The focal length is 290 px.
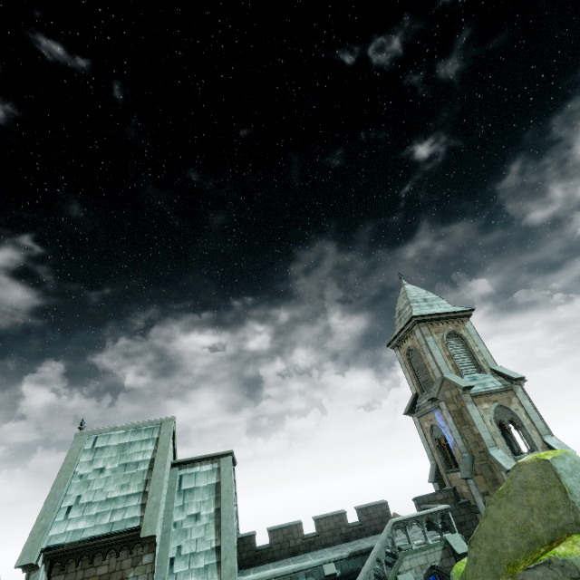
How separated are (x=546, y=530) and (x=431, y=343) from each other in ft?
57.4

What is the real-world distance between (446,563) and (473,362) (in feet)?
42.3

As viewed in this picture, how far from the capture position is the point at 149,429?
58.1ft

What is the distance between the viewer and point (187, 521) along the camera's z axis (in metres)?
14.9

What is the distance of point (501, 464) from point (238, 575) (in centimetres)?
1661

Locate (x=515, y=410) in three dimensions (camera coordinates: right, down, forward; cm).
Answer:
(1517, 809, 1953)

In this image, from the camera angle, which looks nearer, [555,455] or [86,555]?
[555,455]

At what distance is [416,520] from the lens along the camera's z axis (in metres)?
15.5

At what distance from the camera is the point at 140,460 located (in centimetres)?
1612

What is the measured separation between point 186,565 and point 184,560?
25 cm

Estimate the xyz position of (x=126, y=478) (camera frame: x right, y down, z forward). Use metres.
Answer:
(-8.63, 9.97, 15.30)

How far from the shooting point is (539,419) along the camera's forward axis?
19.3 m

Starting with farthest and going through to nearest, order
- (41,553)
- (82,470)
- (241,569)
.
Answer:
(241,569) > (82,470) > (41,553)

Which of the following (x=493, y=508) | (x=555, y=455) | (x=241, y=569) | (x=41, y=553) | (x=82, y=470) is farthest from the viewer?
(x=241, y=569)

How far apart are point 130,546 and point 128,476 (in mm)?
3110

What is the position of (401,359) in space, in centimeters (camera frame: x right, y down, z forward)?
(1020, 637, 2666)

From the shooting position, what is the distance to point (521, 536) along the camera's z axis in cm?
661

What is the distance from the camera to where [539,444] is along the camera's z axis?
60.3 ft

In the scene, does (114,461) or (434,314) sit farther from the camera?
(434,314)

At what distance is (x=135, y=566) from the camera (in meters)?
13.0

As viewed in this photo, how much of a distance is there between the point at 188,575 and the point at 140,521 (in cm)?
320

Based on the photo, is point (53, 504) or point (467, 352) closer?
point (53, 504)

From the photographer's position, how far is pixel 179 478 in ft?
54.6
